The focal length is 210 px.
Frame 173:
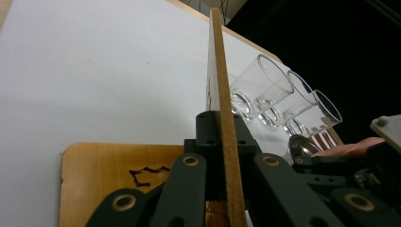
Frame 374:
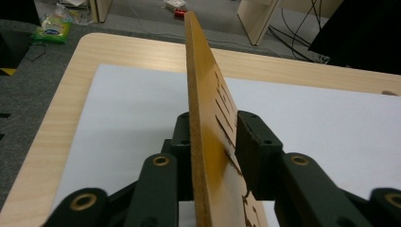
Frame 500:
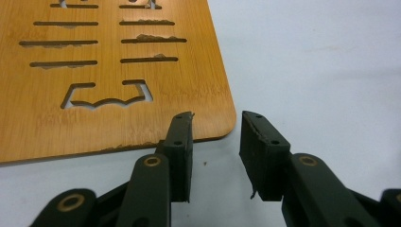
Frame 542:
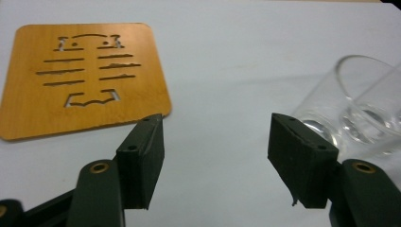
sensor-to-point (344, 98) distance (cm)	13.5
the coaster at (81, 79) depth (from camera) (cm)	19.8
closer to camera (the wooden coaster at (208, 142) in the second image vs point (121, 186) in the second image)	wooden coaster at (208, 142) in the second image
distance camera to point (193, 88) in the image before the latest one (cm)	12.4
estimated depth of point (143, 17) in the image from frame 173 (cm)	33.2
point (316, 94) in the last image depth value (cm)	16.5
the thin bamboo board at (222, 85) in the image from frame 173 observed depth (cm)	8.7
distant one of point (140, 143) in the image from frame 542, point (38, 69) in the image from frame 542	point (38, 69) in the image from frame 542
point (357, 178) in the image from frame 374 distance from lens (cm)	21.9
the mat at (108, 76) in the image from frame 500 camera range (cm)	11.8
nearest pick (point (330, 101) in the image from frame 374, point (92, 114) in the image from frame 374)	point (92, 114) in the image from frame 374
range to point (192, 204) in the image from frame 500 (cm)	10.2
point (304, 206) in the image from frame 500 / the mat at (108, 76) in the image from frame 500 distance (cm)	11.3
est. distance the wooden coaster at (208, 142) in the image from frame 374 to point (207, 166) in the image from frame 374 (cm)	1.1
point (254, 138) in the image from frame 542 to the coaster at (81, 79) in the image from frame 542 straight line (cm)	18.0
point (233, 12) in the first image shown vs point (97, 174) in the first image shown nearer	point (97, 174) in the first image shown
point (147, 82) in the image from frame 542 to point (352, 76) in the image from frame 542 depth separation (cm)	3.8
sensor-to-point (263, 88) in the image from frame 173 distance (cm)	27.8
